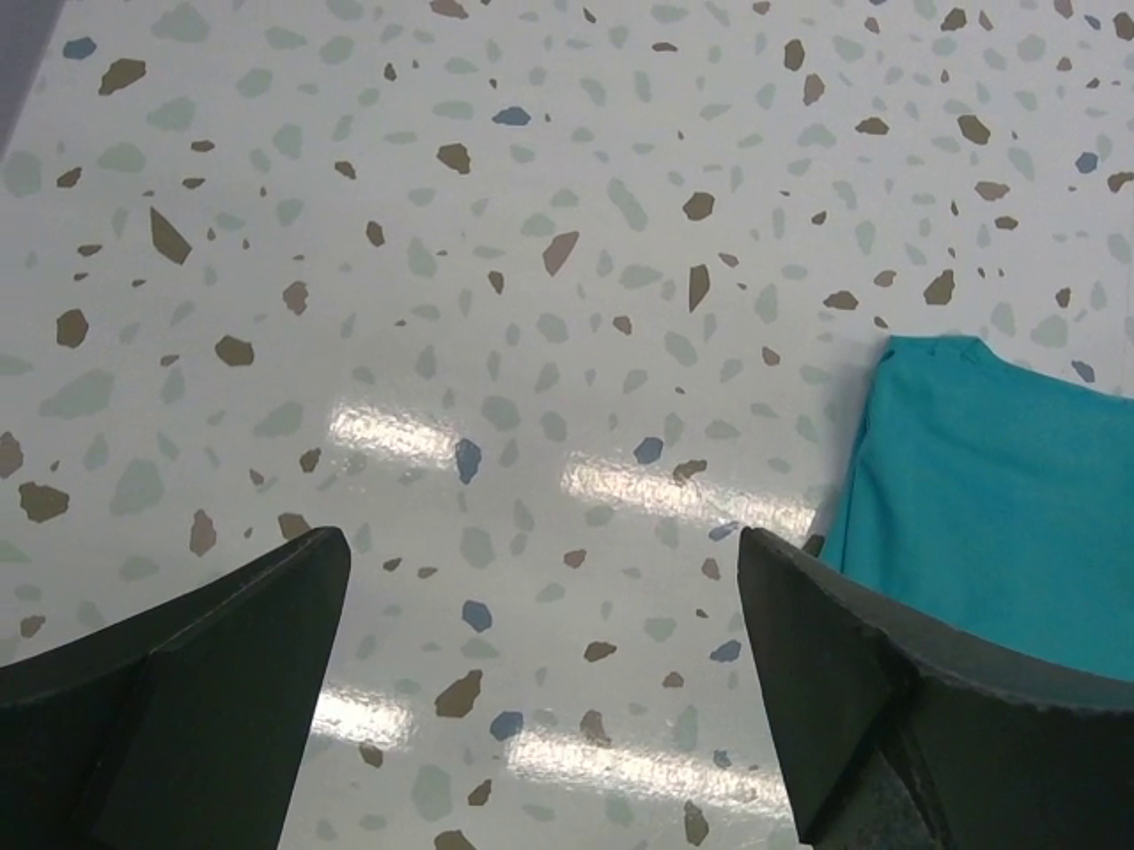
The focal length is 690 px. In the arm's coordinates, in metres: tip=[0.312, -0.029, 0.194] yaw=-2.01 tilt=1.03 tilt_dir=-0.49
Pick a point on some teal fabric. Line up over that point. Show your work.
Teal fabric: pixel (986, 505)
Where the gripper would land: (526, 554)
Gap right in the picture ≈ 0.230 m
Gap up in the picture ≈ 0.023 m
Picture right, in the arm's axes = (cos(yaw), sin(yaw)) = (cos(-2.01), sin(-2.01)) = (-0.425, -0.905)
Picture up, in the arm's axes = (-sin(yaw), cos(yaw)) = (0.905, -0.425)
Move = gap right × picture right + gap up × picture up = 0.230 × (-0.425, -0.905) + 0.023 × (0.905, -0.425) = (-0.077, -0.218) m
New position = tip + move = (0.312, -0.029) + (-0.077, -0.218) = (0.235, -0.247) m
Distance to move = √((-0.077)² + (-0.218)²) = 0.231 m
Lined up before the move (within 0.02 m)? 0.231 ≥ 0.02, so no
